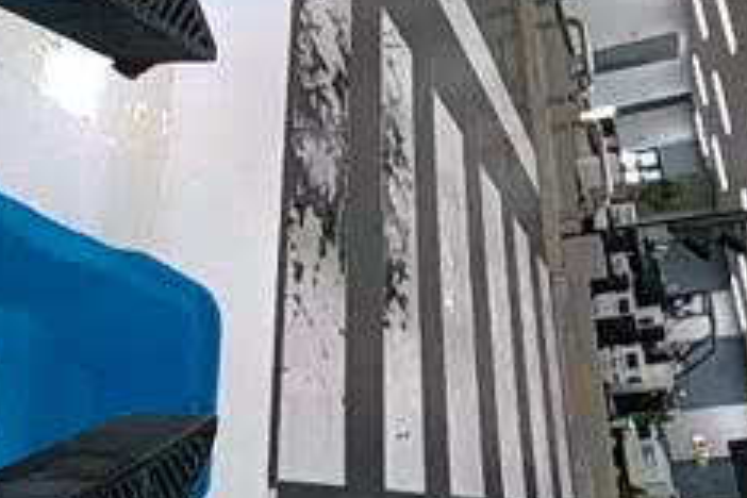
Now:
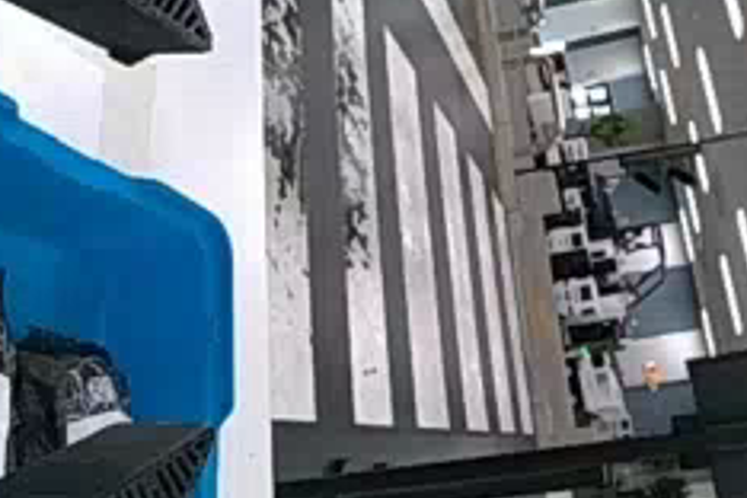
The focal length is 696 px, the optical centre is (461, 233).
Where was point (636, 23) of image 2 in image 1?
[688, 90]
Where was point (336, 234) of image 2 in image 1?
[375, 294]
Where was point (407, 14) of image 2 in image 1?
[456, 78]
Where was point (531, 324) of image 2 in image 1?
[574, 391]
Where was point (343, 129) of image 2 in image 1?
[387, 190]
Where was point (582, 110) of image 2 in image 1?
[632, 174]
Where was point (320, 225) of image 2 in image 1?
[359, 284]
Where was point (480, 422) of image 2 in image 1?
[517, 493]
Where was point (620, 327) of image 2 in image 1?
[668, 397]
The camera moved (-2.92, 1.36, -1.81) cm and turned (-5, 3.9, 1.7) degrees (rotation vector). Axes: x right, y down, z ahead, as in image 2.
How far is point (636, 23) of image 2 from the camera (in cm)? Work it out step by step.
In image 1: (688, 90)
Lens distortion: small
Corrected for the turn = (688, 90) rotated by (5, -3.9, -1.7) degrees = (636, 23)
Shift in x = 636 - 636 = 0 px, too small to triangulate
Depth ≈ 804.5 cm
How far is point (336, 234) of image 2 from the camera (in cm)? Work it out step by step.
In image 1: (375, 294)
Lens distortion: small
Corrected for the turn = (375, 294) rotated by (5, -3.9, -1.7) degrees = (328, 237)
Shift in x = 328 - 336 = -8 px, too small to triangulate
Depth ≈ 275.1 cm
